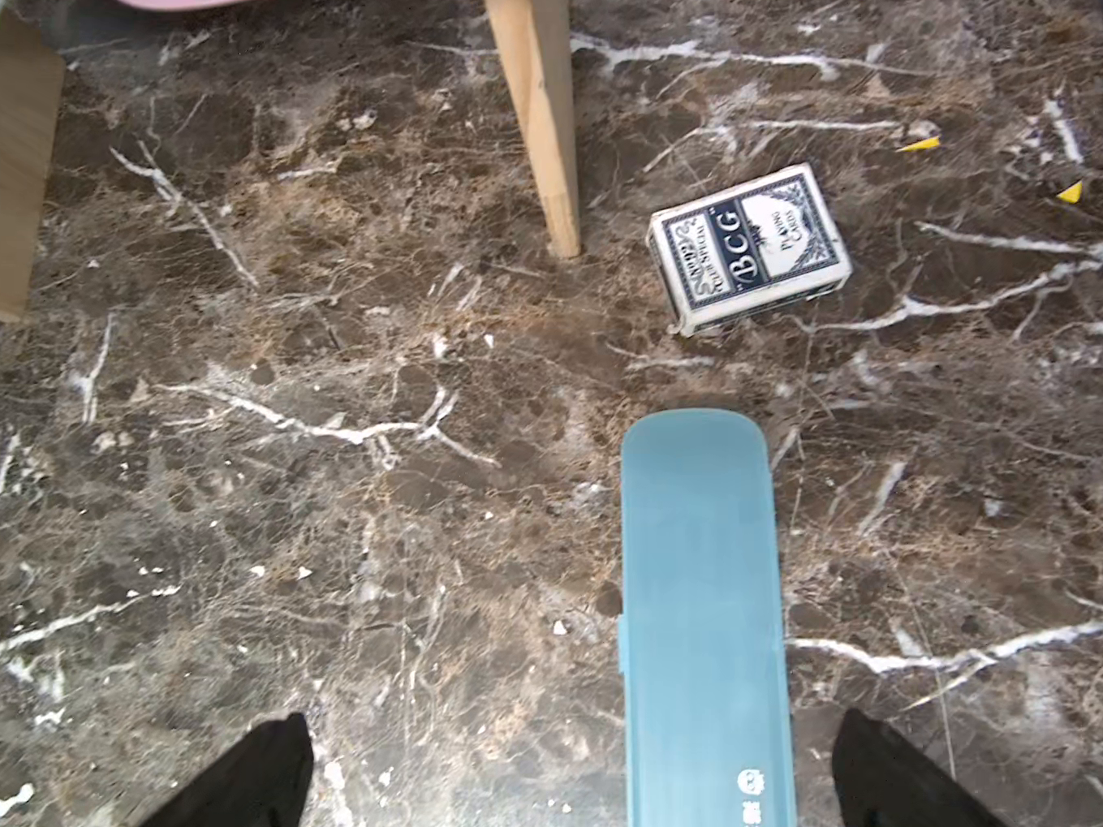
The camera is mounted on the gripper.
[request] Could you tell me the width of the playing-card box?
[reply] Maybe 0.093 m.
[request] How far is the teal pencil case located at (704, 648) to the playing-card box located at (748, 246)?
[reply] About 0.195 m apart.
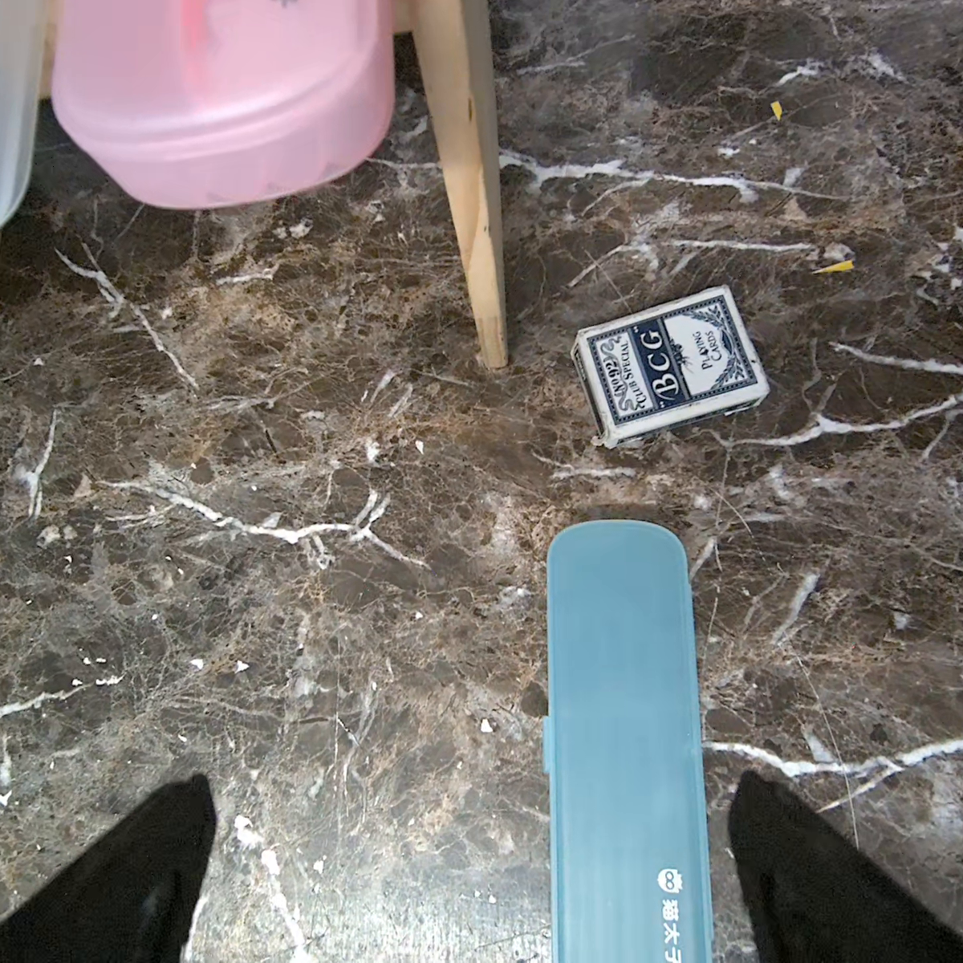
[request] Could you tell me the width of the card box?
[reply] Maybe 0.093 m.
